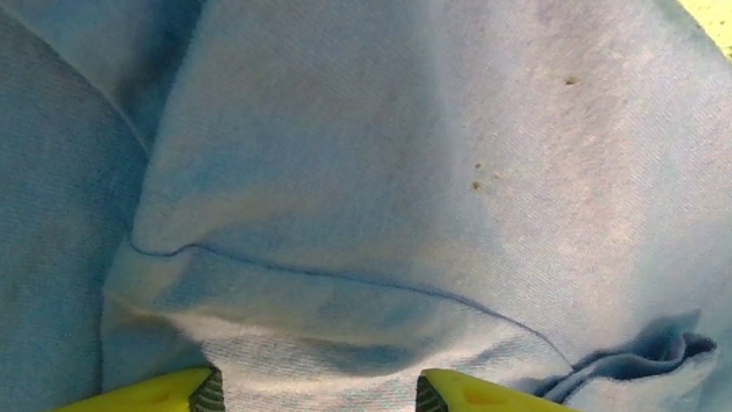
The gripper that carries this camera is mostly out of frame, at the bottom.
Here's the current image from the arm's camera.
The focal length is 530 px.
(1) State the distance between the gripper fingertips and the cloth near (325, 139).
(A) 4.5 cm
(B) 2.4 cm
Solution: A
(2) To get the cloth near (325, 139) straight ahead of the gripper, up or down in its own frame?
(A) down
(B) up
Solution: B
